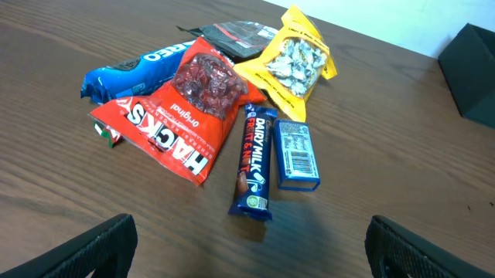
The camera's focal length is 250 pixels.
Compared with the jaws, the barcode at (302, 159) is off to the right.
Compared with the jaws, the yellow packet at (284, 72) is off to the right.
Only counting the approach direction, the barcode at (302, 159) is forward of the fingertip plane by 15 cm.
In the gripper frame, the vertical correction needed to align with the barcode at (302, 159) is 6 cm down.
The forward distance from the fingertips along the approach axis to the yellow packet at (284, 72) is 24 cm.
